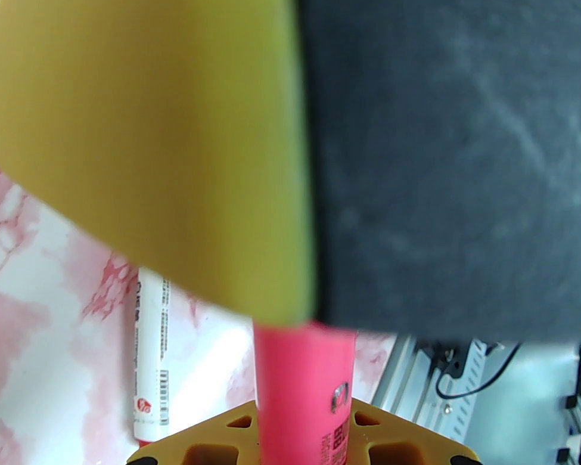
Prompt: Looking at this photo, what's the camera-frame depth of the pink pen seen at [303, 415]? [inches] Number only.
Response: 2.2

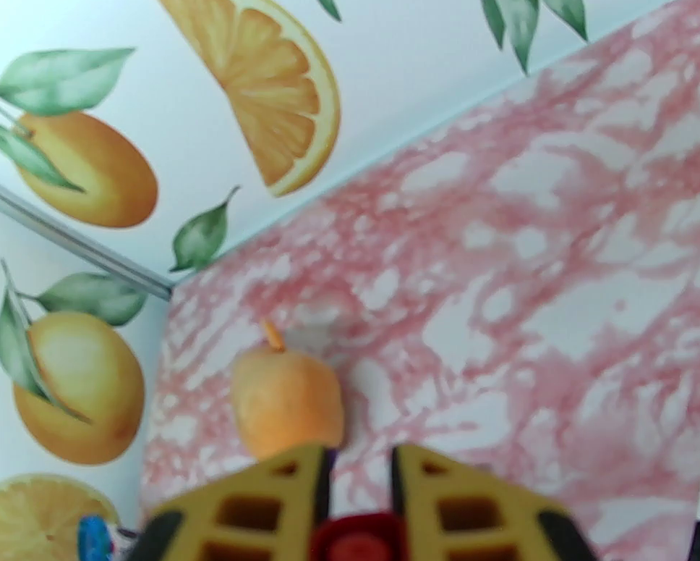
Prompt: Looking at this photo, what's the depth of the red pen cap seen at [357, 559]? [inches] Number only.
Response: 2.4

